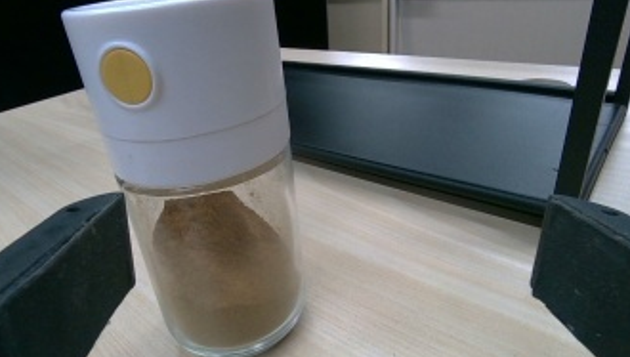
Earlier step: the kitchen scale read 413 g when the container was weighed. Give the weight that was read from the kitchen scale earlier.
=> 413 g
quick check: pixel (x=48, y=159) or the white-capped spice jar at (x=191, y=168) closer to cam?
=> The white-capped spice jar at (x=191, y=168).
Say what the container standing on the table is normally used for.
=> Storing and dispensing powder or seasoning
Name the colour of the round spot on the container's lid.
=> The round spot is yellow.
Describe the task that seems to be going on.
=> The gripper seems to be lining up to grasp the jar of powder on the table.
